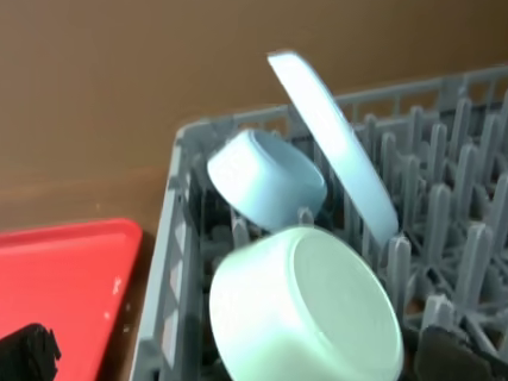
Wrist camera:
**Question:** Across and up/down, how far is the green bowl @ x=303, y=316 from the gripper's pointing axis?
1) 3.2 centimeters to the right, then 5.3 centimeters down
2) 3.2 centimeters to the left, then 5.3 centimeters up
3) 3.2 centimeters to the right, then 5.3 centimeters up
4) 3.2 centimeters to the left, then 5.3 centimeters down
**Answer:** 1) 3.2 centimeters to the right, then 5.3 centimeters down

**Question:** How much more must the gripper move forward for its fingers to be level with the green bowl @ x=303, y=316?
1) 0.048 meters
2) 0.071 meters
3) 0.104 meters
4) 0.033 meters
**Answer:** 2) 0.071 meters

